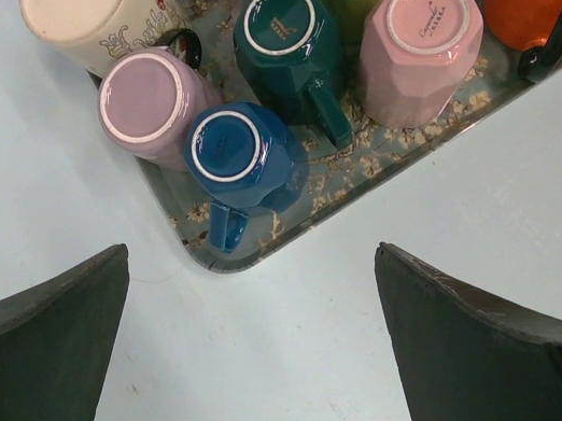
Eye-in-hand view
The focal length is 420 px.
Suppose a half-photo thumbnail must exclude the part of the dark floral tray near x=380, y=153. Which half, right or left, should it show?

left

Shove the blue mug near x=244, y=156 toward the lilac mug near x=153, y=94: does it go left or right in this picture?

left

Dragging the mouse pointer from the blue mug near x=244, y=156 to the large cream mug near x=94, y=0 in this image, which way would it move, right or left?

left

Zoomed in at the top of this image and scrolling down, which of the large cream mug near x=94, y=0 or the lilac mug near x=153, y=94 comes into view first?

the large cream mug

